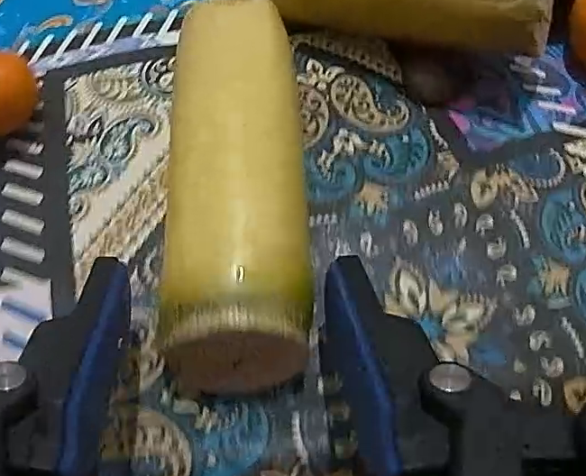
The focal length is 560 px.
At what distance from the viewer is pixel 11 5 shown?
0.20m

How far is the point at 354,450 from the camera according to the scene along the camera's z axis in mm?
126

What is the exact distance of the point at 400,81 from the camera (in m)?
0.18

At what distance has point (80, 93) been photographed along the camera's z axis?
0.18m

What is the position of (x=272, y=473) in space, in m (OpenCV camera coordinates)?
(-0.003, 0.056, 0.124)

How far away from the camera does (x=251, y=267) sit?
11.4 centimetres

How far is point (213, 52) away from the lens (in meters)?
0.15

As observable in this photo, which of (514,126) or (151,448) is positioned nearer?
(151,448)

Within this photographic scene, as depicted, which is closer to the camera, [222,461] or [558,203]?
[222,461]

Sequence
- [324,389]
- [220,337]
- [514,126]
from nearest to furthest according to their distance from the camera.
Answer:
[220,337], [324,389], [514,126]

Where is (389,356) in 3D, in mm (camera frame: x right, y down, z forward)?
(16, 20, 92)

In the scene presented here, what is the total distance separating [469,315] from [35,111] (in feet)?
0.51

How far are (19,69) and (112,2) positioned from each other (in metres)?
0.06

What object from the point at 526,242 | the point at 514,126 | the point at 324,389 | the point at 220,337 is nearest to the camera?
the point at 220,337

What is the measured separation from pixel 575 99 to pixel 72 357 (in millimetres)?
184

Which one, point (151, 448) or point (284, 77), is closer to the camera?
point (151, 448)

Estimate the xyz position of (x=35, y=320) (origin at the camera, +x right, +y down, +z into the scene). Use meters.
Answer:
(-0.068, 0.025, 0.138)

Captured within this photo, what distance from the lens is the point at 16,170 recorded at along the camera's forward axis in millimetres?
162

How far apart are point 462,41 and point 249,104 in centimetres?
7.7

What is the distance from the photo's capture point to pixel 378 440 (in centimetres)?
7.9

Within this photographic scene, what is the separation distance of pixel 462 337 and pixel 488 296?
1.5 cm

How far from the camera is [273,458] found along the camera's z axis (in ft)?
0.41

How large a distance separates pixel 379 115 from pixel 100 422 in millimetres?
130
